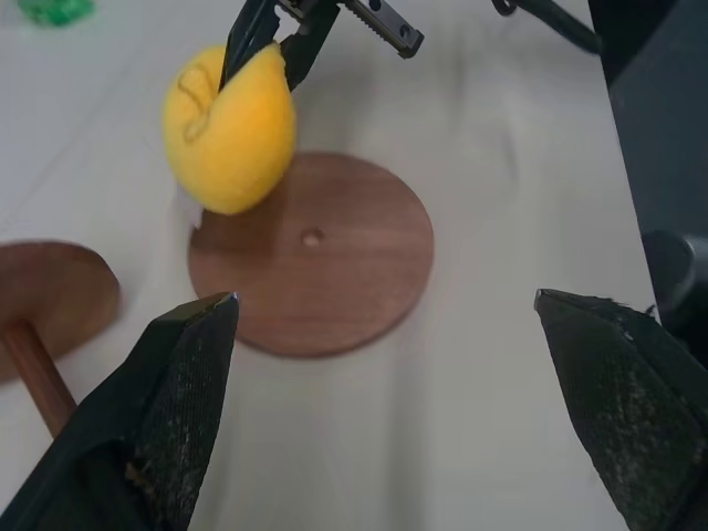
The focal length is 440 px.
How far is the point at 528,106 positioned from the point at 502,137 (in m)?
0.04

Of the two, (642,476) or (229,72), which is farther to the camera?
(229,72)

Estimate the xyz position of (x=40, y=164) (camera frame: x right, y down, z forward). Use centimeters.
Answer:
(-22.3, -7.4, 30.6)

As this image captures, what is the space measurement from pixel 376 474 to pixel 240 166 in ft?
0.50

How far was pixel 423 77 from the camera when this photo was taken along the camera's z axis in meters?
0.35

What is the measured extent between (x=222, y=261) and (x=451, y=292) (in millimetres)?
131

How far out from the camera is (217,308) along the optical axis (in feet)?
0.29

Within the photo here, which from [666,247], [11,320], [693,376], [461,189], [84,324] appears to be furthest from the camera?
[666,247]

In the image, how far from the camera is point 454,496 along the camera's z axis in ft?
0.63

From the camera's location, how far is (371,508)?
0.622 ft

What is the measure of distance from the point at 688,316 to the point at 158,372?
48.2 centimetres

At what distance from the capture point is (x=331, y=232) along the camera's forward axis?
258 mm

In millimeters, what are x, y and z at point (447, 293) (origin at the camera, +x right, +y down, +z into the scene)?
(52, 14, 245)

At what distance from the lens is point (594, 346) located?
0.08m

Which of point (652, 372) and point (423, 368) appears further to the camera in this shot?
point (423, 368)

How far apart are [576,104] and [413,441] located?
28.9 cm

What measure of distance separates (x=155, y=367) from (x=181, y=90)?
0.572 ft

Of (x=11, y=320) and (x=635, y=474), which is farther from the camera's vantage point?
(x=11, y=320)

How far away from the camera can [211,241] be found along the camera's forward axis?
0.26 m

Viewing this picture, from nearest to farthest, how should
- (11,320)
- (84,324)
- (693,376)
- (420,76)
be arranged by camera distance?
1. (693,376)
2. (11,320)
3. (84,324)
4. (420,76)

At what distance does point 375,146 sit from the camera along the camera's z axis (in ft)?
1.01

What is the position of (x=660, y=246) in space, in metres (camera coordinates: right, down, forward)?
(0.298, -0.022, 0.419)

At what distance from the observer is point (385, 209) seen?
267 millimetres
